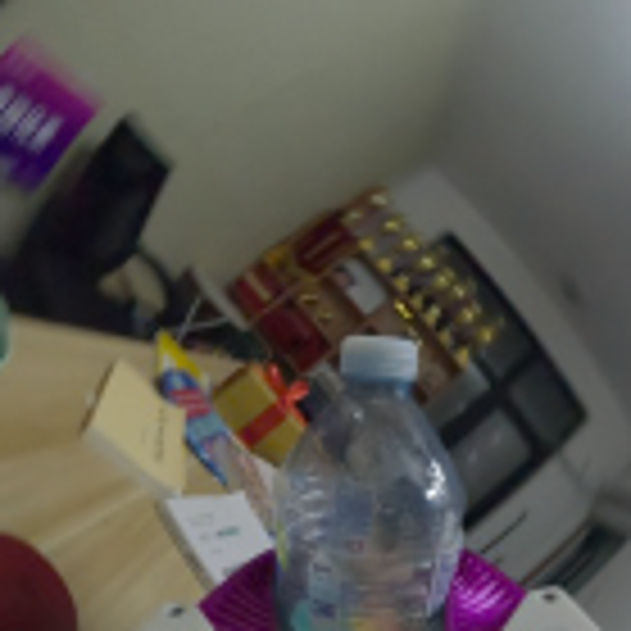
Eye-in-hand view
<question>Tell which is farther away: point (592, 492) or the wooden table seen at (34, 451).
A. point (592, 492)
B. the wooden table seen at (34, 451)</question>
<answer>A.</answer>
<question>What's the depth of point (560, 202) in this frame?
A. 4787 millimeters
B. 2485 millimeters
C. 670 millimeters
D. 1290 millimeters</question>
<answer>B.</answer>
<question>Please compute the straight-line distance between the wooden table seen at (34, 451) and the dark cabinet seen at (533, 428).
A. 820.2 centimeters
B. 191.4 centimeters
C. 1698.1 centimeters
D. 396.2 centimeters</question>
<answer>D.</answer>
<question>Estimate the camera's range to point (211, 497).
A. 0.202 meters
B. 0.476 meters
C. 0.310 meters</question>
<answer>B.</answer>
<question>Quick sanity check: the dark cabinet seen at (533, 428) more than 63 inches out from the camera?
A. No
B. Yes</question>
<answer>B.</answer>
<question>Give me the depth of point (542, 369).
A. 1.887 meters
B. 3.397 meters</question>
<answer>B.</answer>
